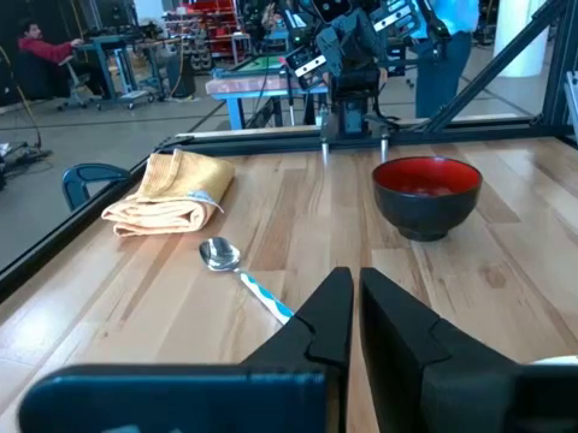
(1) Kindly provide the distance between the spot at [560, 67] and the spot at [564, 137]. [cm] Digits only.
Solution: 12.3
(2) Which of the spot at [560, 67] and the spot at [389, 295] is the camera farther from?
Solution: spot at [560, 67]
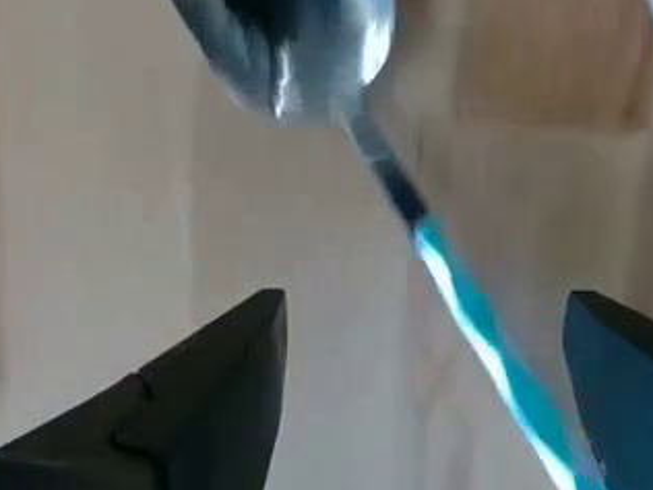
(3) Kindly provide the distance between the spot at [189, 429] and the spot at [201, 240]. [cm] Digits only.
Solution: 8.0
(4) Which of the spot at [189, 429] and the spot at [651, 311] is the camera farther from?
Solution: spot at [651, 311]
